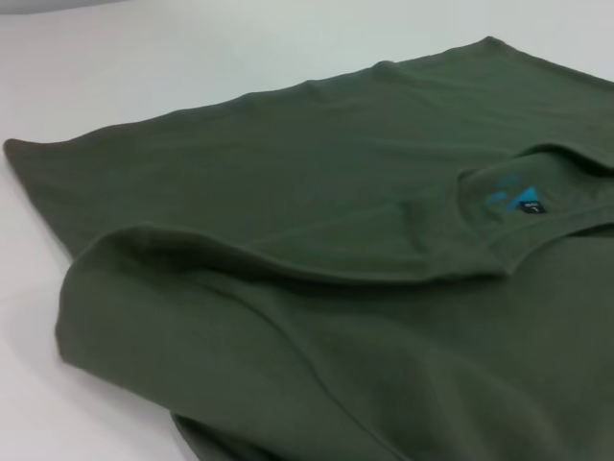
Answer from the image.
### From the camera, how far is the point at <85, 439>?
The point at <85, 439> sits about 24.2 cm away.

### From the camera, how far is the point at <317, 346>?
The point at <317, 346> sits about 27.9 cm away.

### From the camera, how far is the point at <514, 199>?
The point at <514, 199> sits about 38.9 cm away.

### From the camera, how far is the point at <338, 60>?
The point at <338, 60> sits about 61.7 cm away.

### From the camera, how far is the point at <465, 37>?
The point at <465, 37> sits about 68.2 cm away.

